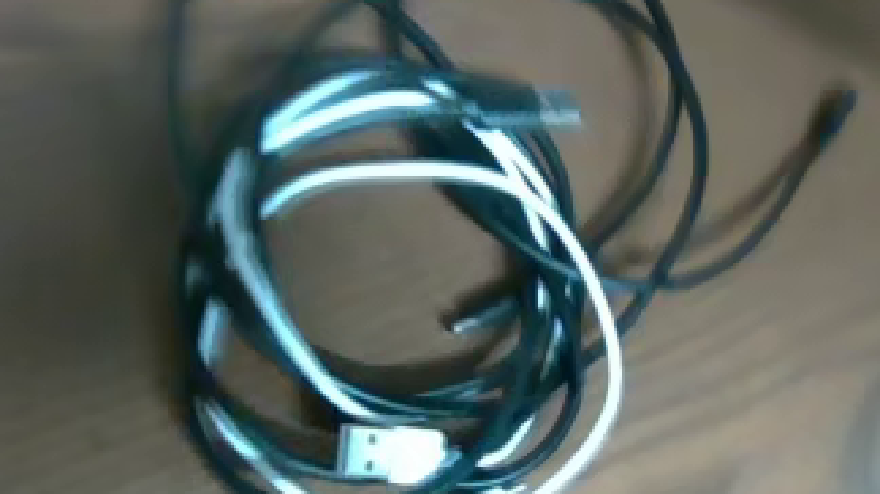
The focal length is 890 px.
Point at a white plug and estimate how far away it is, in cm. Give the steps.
Location: (392, 454)
Endpoints: (338, 456), (449, 456)
Size in pixels = 449 - 338 = 111 px
Physical size ≈ 2.8 cm
Distance from the camera = focal length * physical size / size in pixels = 890 * 2.8 / 111 = 22.5 cm
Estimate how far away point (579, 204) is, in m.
0.274
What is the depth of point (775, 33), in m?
0.328
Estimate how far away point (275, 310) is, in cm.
21.6
